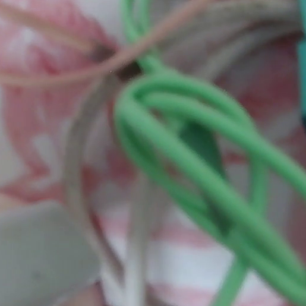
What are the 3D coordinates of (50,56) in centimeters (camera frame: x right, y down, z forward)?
(-3.8, -3.7, 14.4)

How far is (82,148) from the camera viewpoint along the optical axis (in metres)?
0.14

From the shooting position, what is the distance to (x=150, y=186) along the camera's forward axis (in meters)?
0.13

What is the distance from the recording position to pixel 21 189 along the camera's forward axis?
0.15m

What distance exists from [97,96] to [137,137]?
4.1 cm

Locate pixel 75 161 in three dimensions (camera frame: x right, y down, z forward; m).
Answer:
(-0.028, 0.003, 0.140)

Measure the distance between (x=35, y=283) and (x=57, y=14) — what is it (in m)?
0.10

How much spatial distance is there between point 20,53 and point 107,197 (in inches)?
2.62

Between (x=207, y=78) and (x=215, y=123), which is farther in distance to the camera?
(x=207, y=78)

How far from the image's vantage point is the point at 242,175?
0.413 ft

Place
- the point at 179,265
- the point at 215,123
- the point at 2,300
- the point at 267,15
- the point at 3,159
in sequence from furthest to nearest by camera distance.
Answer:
the point at 3,159 > the point at 179,265 > the point at 267,15 > the point at 215,123 > the point at 2,300

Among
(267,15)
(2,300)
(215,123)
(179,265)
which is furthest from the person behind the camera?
(179,265)

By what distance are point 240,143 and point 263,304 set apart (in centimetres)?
6.6

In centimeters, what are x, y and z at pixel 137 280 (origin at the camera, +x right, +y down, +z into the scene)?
(-0.5, 4.4, 13.3)

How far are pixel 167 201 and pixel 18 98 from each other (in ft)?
0.23

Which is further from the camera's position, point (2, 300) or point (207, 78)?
point (207, 78)

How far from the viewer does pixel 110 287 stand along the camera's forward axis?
0.14 meters

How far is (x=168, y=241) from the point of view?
0.440ft

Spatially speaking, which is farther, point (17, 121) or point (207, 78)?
point (17, 121)

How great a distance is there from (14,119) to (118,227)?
0.06 m

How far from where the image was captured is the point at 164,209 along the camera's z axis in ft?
0.44

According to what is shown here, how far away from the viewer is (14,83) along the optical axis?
5.72 inches

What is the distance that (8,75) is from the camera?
0.15 metres
